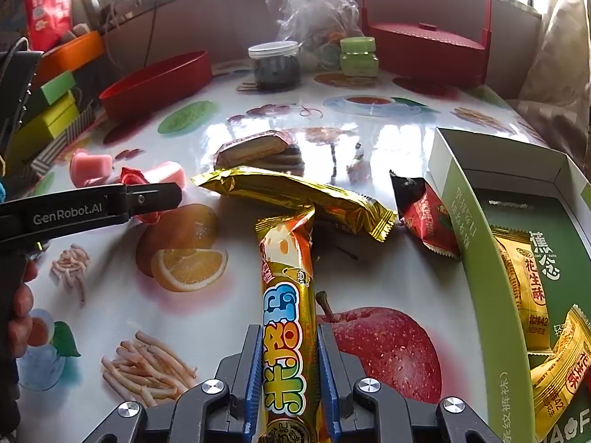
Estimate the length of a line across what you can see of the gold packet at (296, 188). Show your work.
Physical size: about 1.9 cm
Edge pixels: (291, 208), (300, 177)
Apparent size = sqrt((300 - 291)^2 + (208 - 177)^2) = 32 px
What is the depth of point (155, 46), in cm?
48.1
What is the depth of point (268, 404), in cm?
9.2
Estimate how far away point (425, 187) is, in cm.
14.4
